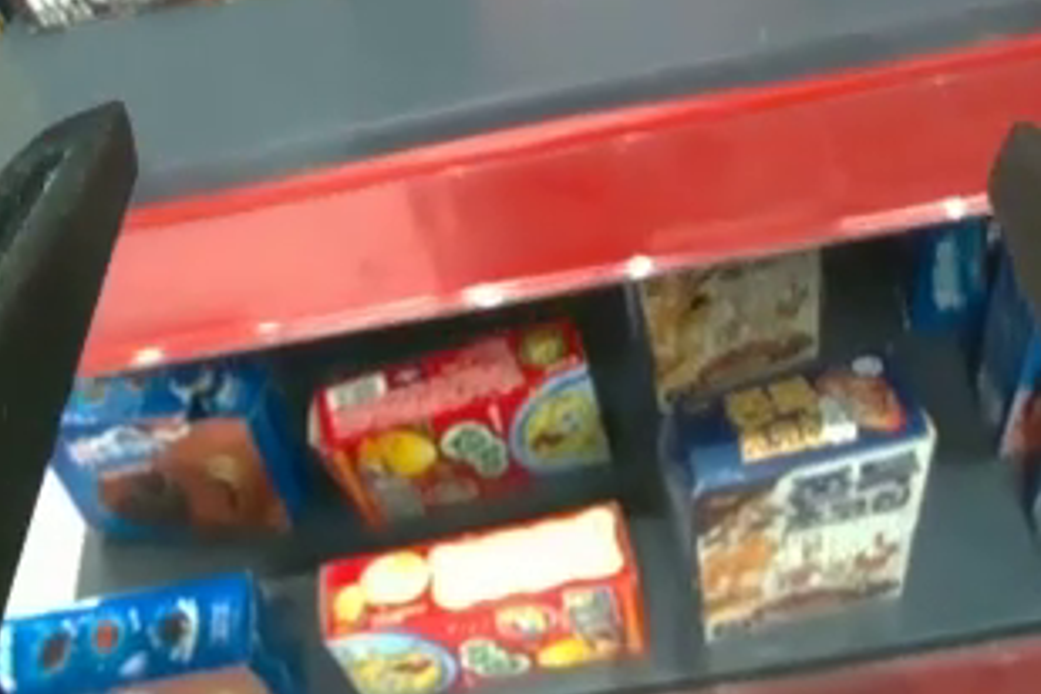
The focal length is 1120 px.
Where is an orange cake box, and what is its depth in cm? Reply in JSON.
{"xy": [500, 604], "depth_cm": 53.4}
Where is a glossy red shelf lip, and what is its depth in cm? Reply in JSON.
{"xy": [547, 207], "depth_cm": 26.7}
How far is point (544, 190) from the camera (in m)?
0.265
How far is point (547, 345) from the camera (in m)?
0.616
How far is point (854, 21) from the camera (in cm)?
26.5
